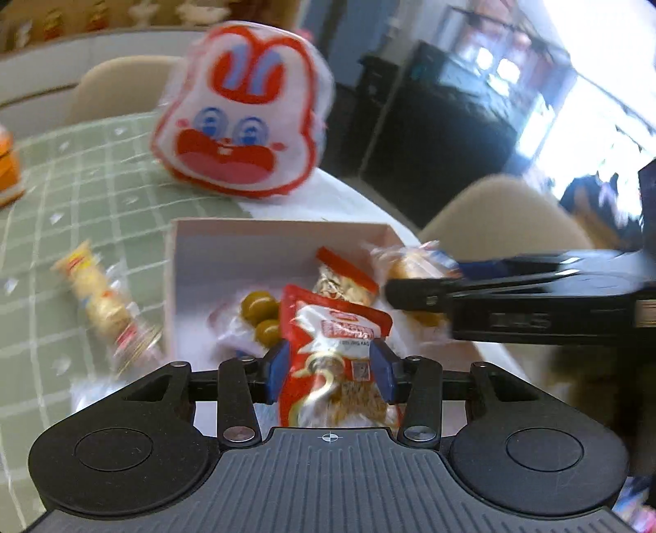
**What's the depth of the spot at pixel [181, 439] in this frame, in meters?**
0.054

**Is there a red packet in this image?**
yep

**From the camera, how far is the spot at pixel [359, 266], in meters?**
0.310

**Find a green-ball pouch. Give the pixel, then the depth in meters. If it isn't there, say not visible.**
[260, 314], 0.218 m

**Tell me the distance between the camera and the box at [213, 263]. (Unit: meters)
If it isn't there, say not visible.**
0.238

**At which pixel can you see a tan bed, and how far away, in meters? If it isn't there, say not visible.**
not visible

